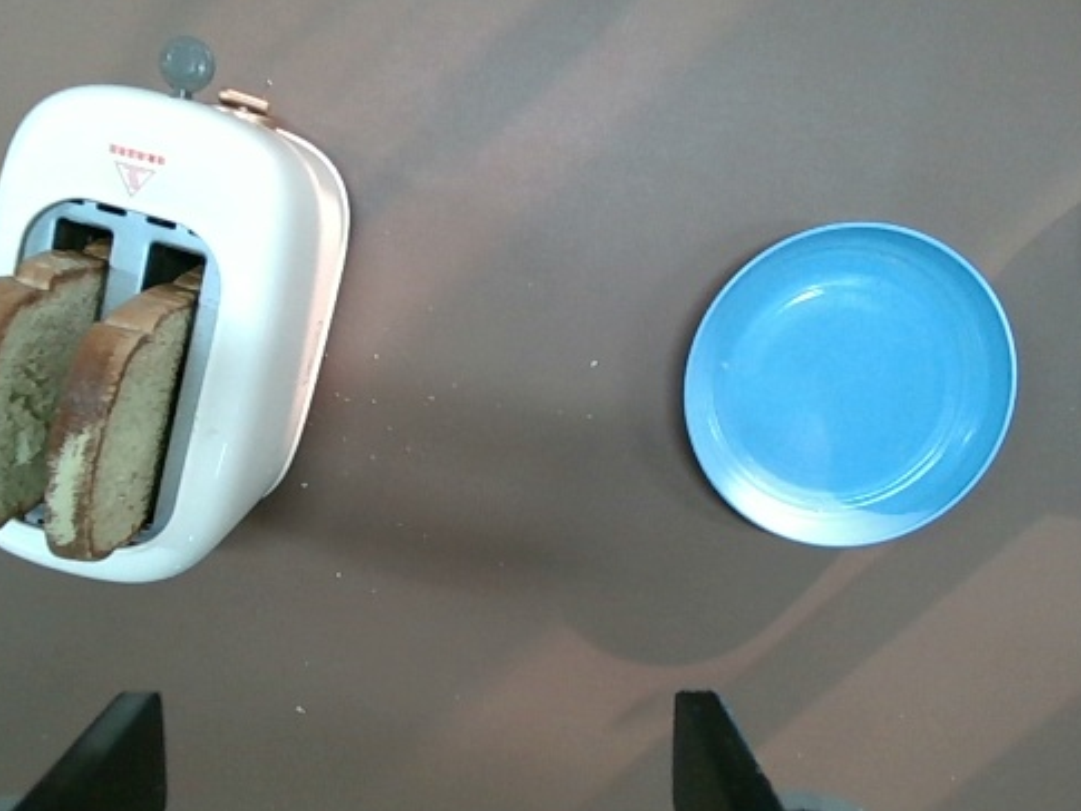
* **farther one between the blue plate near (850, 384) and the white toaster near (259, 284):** The blue plate.
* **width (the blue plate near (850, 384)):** 20 cm.
